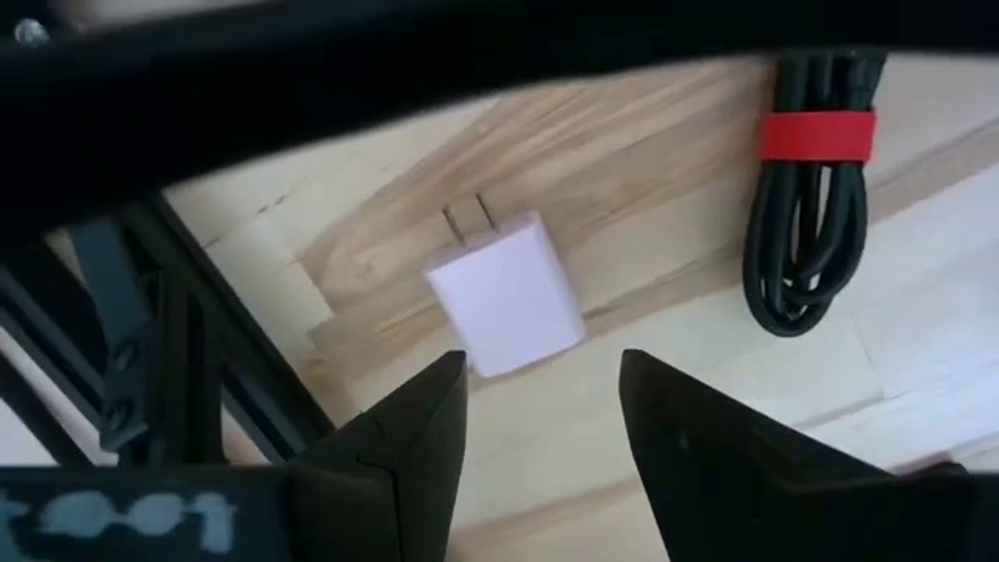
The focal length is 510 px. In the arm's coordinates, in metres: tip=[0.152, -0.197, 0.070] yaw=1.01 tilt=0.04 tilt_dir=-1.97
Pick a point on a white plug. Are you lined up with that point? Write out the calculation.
White plug: at (508, 292)
Spot straight below the gripper: (540, 277)
Offset right in the picture ≈ -0.011 m
Offset up in the picture ≈ -0.006 m
Picture right, in the arm's axes = (cos(yaw), sin(yaw)) = (cos(1.01), sin(1.01)) = (0.532, 0.847)
Picture up, in the arm's axes = (-sin(yaw), cos(yaw)) = (-0.847, 0.532)
Move = offset right × picture right + offset up × picture up = -0.011 × (0.532, 0.847) + (-0.006) × (-0.847, 0.532) = (-0.001, -0.013) m
Goal = tip + move = (0.152, -0.197) + (-0.001, -0.013) = (0.151, -0.210) m
Length of the move = √((-0.001)² + (-0.013)²) = 0.013 m
Lined up (within 0.02 m)? 0.013 < 0.02, so yes
